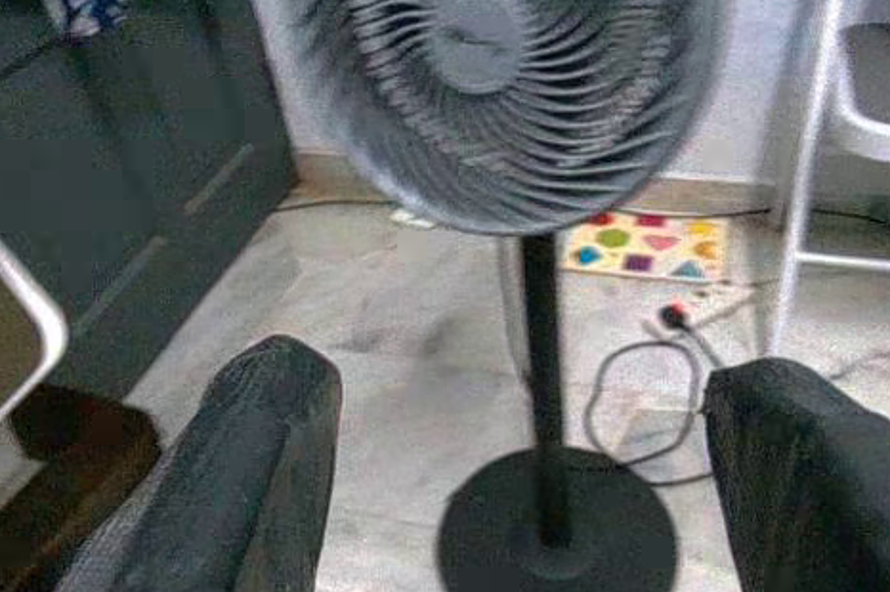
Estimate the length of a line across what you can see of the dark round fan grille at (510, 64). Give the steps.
True size ≈ 24.1 cm
Opposite edges: (306, 64), (713, 64)
Size in pixels = 713 - 306 = 407 px
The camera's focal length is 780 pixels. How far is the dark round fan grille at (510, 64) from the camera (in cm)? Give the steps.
Distance from the camera = focal length * true size / size in pixels = 780 * 24.1 / 407 = 46.2 cm
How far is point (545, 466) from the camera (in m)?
0.834
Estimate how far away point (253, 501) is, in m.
0.065
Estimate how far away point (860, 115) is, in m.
0.862
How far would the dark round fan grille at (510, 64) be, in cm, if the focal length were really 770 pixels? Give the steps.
Distance from the camera = focal length * true size / size in pixels = 770 * 24.1 / 407 = 45.6 cm
